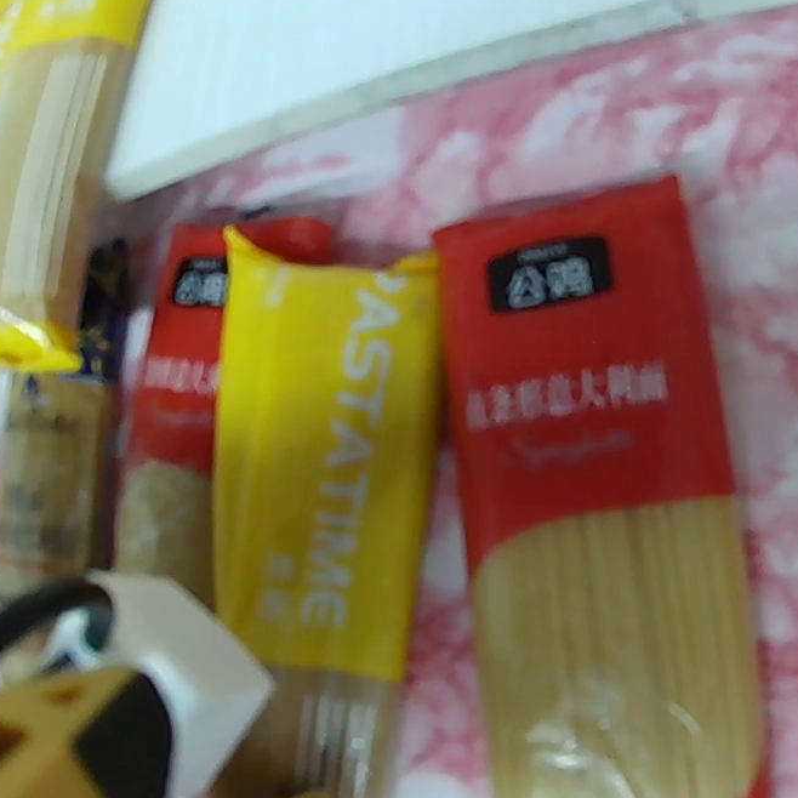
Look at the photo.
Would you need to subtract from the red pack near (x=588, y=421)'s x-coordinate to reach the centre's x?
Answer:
Yes
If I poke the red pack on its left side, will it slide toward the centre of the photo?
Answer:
No
